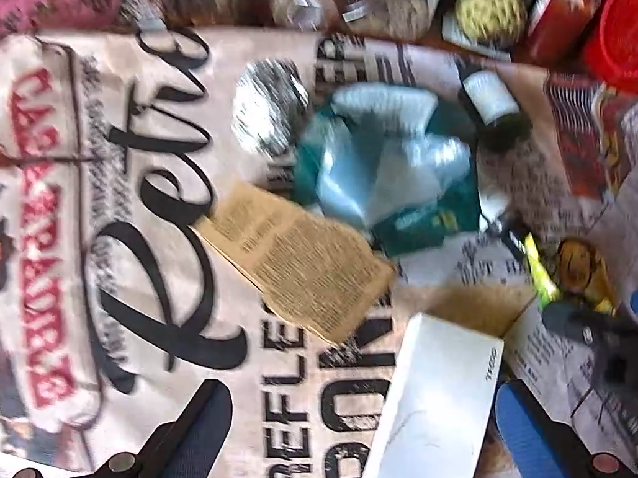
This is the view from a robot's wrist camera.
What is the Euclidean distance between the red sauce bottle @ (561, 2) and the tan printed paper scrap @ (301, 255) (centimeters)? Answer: It comes to 36cm.
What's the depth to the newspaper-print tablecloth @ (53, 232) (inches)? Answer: The camera is 7in from the newspaper-print tablecloth @ (53, 232).
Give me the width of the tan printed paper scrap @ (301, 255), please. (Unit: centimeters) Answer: I'd put it at 4cm.
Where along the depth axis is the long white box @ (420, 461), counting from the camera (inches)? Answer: It's roughly 6in from the lens.
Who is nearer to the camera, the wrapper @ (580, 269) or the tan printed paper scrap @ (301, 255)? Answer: The tan printed paper scrap, by the look of it.
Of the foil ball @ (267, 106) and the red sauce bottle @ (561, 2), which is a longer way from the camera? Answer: The red sauce bottle, I'd say.
